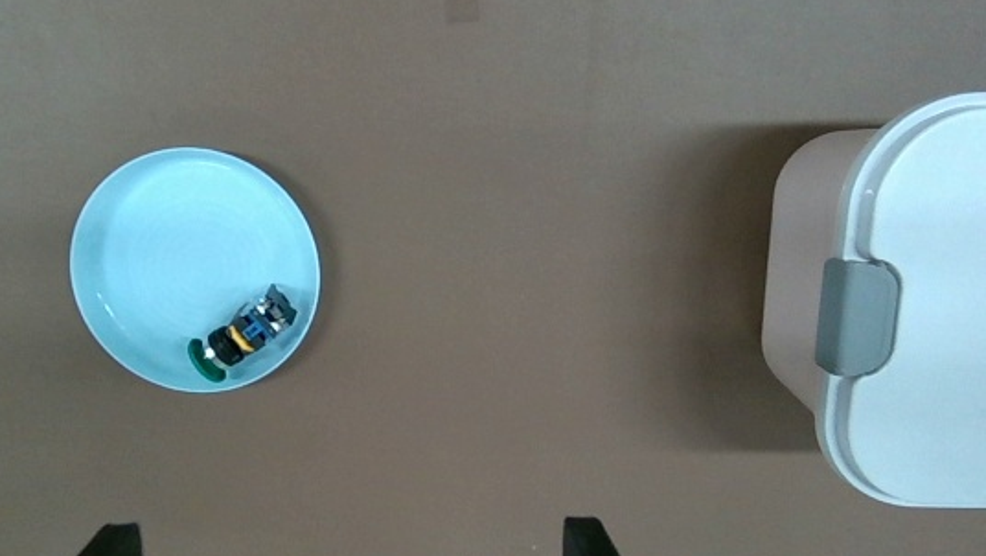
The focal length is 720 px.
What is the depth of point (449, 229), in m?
0.535
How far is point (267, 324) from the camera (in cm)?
51.6
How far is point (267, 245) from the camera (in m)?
0.538
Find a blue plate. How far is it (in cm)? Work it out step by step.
Position in the image: (186, 234)
Edge pixels: (70, 269), (319, 269)
Apparent size = 319 − 70 = 249 px
True size ≈ 18.7 cm
Distance = focal length × true size / apparent size = 720 × 18.7 / 249 = 54.1 cm
